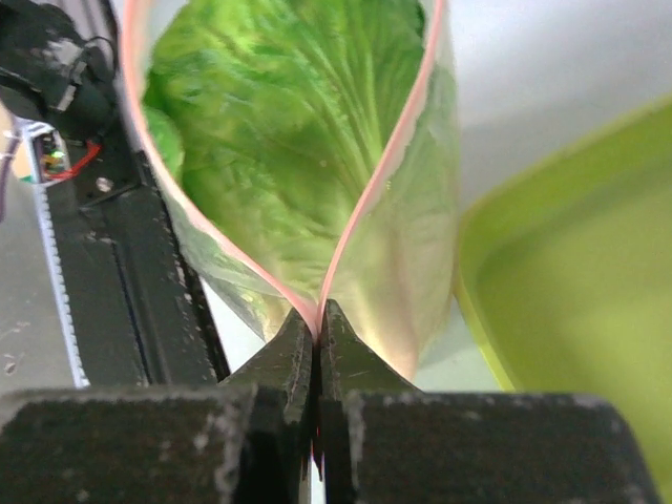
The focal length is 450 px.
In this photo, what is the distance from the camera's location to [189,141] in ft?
0.496

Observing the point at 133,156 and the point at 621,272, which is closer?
the point at 621,272

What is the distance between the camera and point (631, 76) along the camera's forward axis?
17.75 inches

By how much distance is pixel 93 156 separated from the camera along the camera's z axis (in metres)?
0.473

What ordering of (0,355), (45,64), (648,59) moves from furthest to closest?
(648,59) > (0,355) > (45,64)

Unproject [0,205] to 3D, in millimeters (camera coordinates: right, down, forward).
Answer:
(-367, -51, 476)

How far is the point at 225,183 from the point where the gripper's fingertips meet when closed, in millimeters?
52

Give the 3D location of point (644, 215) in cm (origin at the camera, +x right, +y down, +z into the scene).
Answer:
(27.2, -3.2, 40.6)

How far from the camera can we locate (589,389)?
0.369 meters

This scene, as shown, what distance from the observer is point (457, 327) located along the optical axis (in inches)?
15.57

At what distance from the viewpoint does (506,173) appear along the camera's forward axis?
1.420 ft

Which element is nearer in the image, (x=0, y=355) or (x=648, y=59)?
(x=0, y=355)

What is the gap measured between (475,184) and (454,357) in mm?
164

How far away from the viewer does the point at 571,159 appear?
355 millimetres

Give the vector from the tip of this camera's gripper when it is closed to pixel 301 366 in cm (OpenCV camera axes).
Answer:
(-0.1, 0.5, -6.1)

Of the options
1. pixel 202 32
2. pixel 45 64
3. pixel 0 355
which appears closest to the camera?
pixel 202 32

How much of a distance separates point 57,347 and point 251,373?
427 millimetres

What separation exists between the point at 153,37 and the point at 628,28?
50.5 cm

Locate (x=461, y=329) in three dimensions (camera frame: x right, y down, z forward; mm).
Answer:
(108, 67, 395)

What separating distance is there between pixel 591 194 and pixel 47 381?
0.533 m

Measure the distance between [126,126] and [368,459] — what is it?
53.3 cm

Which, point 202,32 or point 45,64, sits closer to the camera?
point 202,32

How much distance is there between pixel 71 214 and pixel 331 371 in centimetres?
47.0

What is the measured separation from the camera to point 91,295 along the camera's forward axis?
0.432 metres

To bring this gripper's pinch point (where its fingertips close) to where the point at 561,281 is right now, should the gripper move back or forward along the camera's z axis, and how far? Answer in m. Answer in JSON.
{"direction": "forward", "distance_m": 0.247}

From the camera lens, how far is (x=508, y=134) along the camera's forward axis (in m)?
0.445

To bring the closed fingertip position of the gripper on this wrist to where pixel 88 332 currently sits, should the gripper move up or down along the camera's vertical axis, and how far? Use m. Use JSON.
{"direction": "down", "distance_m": 0.059}
